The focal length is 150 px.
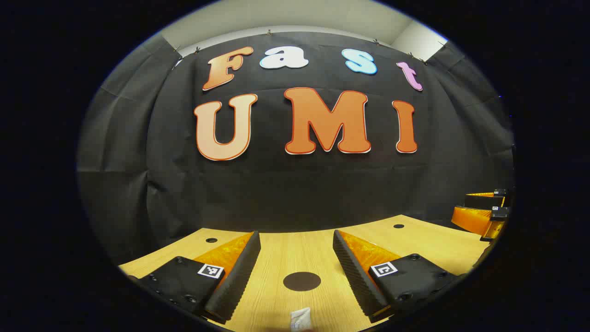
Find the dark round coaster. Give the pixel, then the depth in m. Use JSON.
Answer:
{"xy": [302, 281], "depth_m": 0.264}

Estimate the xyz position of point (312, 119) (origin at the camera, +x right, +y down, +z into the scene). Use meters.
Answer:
(0.066, -0.234, 0.567)

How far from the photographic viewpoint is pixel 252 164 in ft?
1.918

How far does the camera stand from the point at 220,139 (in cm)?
56.1

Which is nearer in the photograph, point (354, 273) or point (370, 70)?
point (354, 273)

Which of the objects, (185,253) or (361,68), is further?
(361,68)

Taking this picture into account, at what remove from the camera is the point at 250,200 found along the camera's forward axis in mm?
599

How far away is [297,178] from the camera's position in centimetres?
60.3

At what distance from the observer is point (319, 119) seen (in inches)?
22.40

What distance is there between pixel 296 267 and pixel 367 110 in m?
0.754

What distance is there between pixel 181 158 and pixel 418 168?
1221 millimetres

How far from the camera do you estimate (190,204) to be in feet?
1.889

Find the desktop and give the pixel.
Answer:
[428, 246]

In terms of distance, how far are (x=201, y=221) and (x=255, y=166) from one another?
0.429 metres

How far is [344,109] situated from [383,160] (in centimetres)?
32.3

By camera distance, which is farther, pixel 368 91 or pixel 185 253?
pixel 368 91

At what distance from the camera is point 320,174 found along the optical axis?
607 mm

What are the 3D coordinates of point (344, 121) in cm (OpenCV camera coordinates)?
(20.5, -23.6, 57.6)

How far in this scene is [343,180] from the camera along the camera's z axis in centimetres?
61.6
